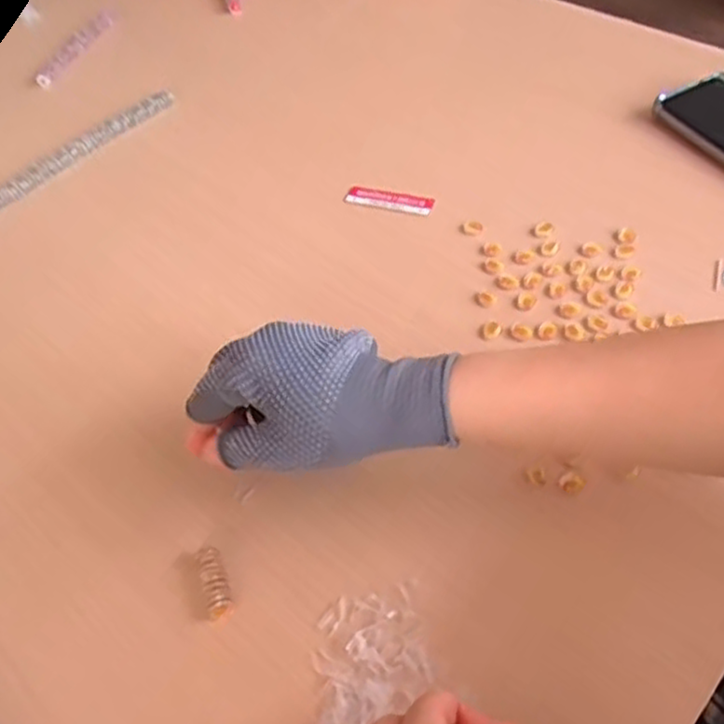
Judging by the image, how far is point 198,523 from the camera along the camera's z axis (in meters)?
0.417

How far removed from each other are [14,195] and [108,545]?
1.145 ft

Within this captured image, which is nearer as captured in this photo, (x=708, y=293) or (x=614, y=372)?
(x=614, y=372)

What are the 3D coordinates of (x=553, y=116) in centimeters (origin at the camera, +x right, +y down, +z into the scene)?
(16.6, -21.1, 62.8)

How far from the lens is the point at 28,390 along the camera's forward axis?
491mm

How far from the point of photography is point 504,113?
641mm

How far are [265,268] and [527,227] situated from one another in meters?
0.198

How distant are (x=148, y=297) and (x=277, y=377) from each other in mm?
219

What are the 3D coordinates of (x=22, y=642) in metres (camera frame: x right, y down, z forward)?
(-0.180, 0.149, 0.388)

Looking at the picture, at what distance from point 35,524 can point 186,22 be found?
574 mm

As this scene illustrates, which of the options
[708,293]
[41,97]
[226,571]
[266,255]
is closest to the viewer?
[226,571]

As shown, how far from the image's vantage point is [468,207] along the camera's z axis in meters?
0.565

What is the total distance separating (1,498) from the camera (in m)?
0.442

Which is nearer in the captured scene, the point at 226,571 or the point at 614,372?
the point at 614,372

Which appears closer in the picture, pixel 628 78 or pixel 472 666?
pixel 472 666

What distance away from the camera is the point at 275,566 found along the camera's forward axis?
39.6cm

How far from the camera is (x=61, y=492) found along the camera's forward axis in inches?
17.38

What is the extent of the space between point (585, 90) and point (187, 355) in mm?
420

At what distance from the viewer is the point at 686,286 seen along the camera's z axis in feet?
1.616

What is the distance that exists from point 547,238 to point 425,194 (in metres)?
0.106

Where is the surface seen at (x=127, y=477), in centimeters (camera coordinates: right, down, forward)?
(-14.2, 7.0, 44.3)

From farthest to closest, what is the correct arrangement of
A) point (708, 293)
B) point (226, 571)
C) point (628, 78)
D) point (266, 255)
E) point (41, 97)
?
point (41, 97) → point (628, 78) → point (266, 255) → point (708, 293) → point (226, 571)

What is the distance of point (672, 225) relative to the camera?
1.711 feet
